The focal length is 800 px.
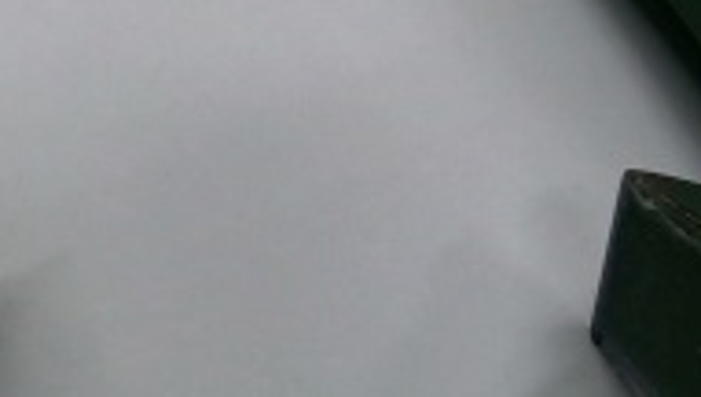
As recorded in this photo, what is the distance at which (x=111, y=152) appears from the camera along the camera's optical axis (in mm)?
121

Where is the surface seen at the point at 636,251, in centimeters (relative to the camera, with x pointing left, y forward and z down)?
(-3.2, 9.7, 0.6)

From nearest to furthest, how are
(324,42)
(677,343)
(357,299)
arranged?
1. (677,343)
2. (357,299)
3. (324,42)

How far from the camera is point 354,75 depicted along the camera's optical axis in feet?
0.448

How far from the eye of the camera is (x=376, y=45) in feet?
0.463

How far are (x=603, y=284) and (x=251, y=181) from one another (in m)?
0.052

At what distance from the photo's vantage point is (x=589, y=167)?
0.132 metres

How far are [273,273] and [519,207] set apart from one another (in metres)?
0.040

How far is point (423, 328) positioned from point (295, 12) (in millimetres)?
63

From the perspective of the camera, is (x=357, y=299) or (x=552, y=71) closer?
(x=357, y=299)

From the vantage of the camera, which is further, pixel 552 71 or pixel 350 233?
pixel 552 71

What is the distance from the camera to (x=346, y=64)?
5.42 inches

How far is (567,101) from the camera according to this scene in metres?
0.140

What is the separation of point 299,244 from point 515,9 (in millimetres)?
64

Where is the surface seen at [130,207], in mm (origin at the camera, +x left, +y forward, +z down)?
(33, 116, 1)

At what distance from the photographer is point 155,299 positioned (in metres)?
0.109

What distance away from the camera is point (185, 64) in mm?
133

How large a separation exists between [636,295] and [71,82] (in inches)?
3.53

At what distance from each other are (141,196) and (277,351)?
0.105 ft

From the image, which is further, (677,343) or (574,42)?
(574,42)

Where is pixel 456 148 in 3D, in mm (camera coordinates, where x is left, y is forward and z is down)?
(-16, 131, -8)

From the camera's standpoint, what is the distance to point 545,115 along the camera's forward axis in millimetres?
137

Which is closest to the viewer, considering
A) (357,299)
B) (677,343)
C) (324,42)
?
(677,343)
